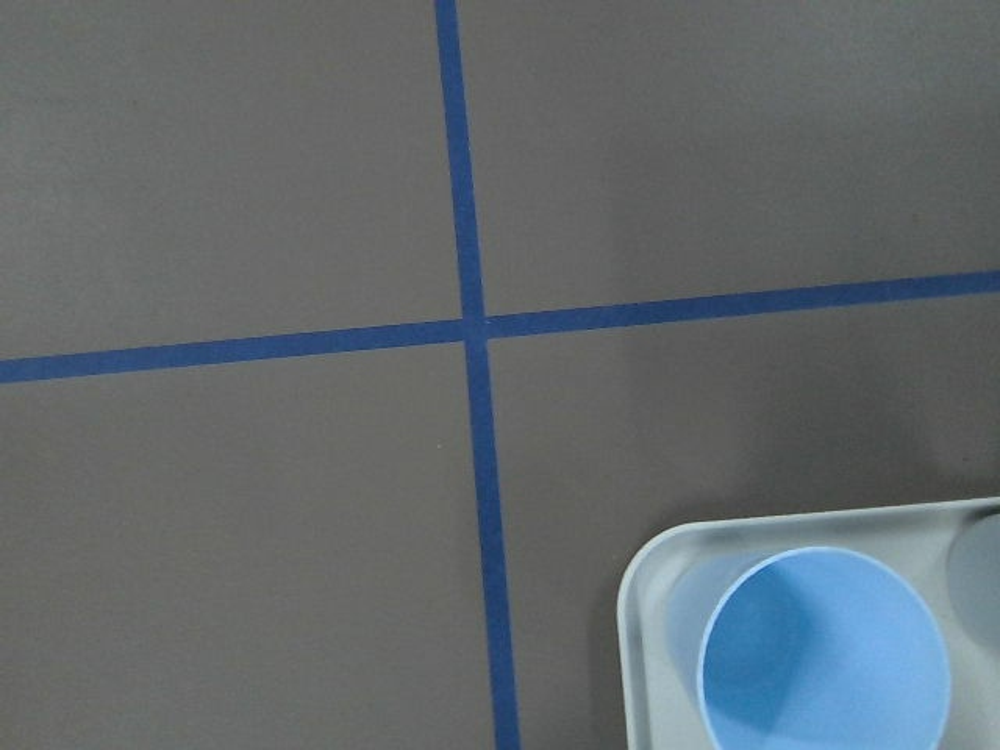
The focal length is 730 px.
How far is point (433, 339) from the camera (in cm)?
31.0
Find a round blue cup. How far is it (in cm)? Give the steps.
Location: (807, 649)
Edge pixels: (671, 648), (944, 648)
Apparent size = 944 - 671 = 273 px
Real size ≈ 9.5 cm
Depth = focal length × real size / apparent size = 730 × 9.5 / 273 = 25.4 cm
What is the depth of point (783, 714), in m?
0.27
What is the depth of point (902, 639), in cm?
23.5
